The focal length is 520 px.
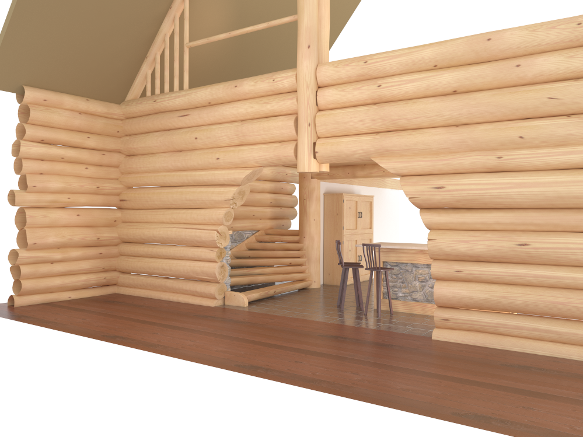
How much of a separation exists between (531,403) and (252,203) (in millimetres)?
9085

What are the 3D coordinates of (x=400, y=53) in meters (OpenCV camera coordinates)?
(1.72, -2.60, 8.14)

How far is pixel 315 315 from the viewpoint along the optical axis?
9.44m

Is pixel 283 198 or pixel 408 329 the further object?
pixel 283 198

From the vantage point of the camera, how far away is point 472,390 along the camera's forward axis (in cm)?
549

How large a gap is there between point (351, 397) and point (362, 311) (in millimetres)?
4746

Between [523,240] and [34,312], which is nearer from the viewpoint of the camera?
[523,240]

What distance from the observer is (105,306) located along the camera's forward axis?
10277 millimetres

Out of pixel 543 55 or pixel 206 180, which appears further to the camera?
pixel 206 180

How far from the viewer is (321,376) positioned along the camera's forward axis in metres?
5.91

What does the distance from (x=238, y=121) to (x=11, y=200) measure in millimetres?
4812

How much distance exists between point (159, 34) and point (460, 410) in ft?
32.4

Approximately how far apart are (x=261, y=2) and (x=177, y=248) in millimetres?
6482

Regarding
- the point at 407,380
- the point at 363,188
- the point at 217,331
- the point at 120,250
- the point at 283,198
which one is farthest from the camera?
the point at 363,188

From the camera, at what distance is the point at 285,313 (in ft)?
31.7

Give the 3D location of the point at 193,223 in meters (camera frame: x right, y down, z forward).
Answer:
(-2.07, 0.11, 10.90)

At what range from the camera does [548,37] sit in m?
6.95

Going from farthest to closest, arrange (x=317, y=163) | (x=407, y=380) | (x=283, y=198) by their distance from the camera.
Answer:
(x=283, y=198) → (x=317, y=163) → (x=407, y=380)

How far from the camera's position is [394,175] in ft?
38.9

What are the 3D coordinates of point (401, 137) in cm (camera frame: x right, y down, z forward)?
(172, -126, 809)

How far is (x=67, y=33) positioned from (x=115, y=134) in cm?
251

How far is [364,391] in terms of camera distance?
5412mm

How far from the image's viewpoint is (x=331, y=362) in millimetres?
6498
